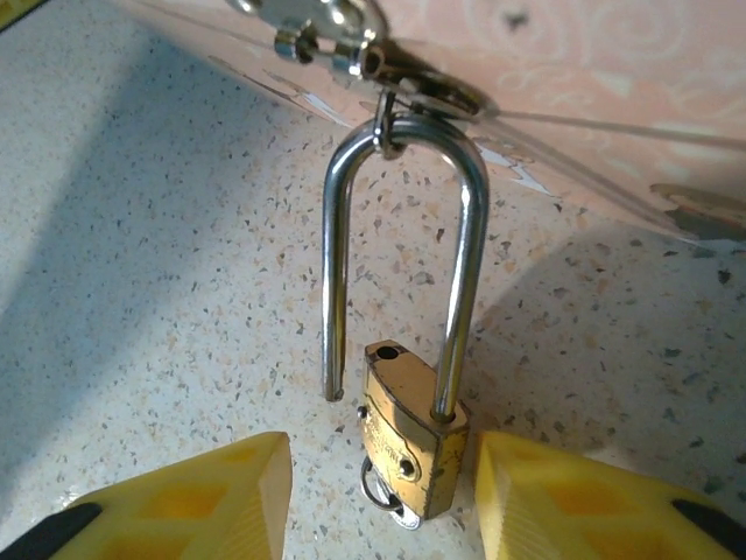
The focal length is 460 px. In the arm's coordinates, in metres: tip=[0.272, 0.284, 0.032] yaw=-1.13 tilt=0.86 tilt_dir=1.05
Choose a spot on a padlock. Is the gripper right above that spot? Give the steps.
Padlock: pixel (410, 431)
Going straight down, the gripper lands at: (391, 451)
Error right in the picture ≈ 0.007 m
Error up in the picture ≈ 0.005 m
Picture right, in the arm's axes = (cos(yaw), sin(yaw)) = (cos(-1.13), sin(-1.13)) = (0.427, -0.904)
Picture up, in the arm's axes = (-sin(yaw), cos(yaw)) = (0.904, 0.427)
Move = error right × picture right + error up × picture up = 0.007 × (0.427, -0.904) + 0.005 × (0.904, 0.427) = (0.008, -0.004) m
New position = tip + move = (0.272, 0.284) + (0.008, -0.004) = (0.280, 0.280) m
Length of the move = √(0.008² + (-0.004)²) = 0.009 m
Lined up (within 0.02 m)? 0.009 < 0.02, so yes
